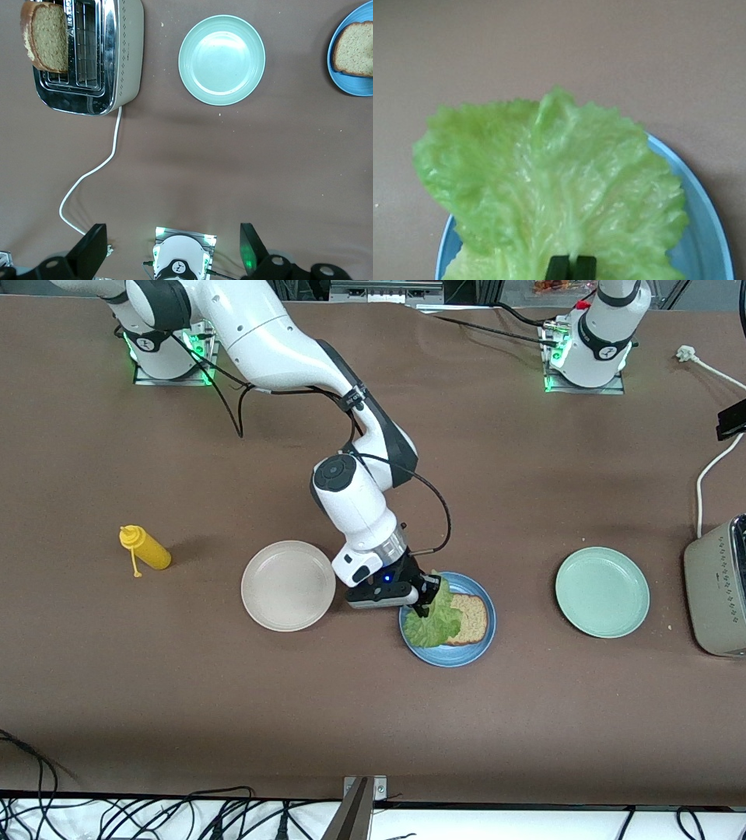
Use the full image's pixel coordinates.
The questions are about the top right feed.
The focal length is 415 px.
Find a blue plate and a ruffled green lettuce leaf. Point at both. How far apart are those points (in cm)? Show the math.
Blue plate: pixel (707, 248), depth ~ 20.9 cm
Ruffled green lettuce leaf: pixel (551, 189), depth ~ 15.3 cm
Offset across the image ~ 8.1 cm
Depth offset = 20.9 - 15.3 = 5.6 cm
Straight-line distance = sqrt(offset across the image**2 + depth offset**2) = sqrt(8.1**2 + 5.6**2) = 9.8 cm
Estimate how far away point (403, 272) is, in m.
0.335
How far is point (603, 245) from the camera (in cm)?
14.8
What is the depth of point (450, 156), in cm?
16.2
